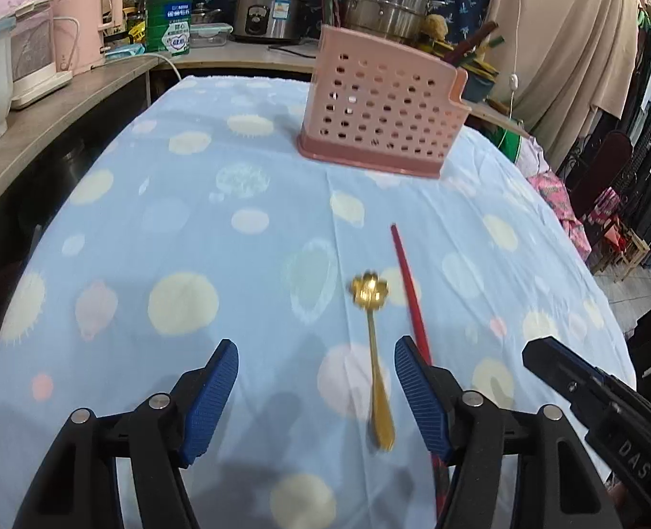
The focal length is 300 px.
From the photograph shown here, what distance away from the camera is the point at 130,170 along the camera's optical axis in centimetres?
23.8

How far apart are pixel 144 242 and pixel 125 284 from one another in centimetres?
3.9

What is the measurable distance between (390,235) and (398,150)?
0.400 ft

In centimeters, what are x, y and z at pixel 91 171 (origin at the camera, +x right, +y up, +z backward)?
(-24.9, 10.0, -23.0)

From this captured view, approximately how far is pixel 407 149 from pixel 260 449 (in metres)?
0.320

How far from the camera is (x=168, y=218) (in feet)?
0.692

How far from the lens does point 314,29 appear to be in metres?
0.941

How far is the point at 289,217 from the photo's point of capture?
0.239m

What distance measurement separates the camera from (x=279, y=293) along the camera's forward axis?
0.629 feet

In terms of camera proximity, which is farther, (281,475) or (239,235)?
(239,235)

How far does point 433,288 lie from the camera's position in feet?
0.736

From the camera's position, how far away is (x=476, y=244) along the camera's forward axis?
276 mm

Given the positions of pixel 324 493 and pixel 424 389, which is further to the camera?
pixel 324 493

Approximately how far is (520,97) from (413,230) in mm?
1361

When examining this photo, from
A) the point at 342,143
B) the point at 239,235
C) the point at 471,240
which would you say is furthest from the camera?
the point at 342,143

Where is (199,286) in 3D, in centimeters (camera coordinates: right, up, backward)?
(-8.2, -1.5, -18.1)

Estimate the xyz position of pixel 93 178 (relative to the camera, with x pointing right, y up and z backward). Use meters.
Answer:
(-0.237, 0.089, -0.223)

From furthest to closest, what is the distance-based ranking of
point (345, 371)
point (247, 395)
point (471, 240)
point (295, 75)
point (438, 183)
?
point (295, 75)
point (438, 183)
point (471, 240)
point (345, 371)
point (247, 395)

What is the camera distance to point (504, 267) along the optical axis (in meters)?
0.264

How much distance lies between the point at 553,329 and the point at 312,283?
24.7cm

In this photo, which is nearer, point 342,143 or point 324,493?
point 324,493

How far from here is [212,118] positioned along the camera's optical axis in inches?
12.89

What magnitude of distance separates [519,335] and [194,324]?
0.255 meters
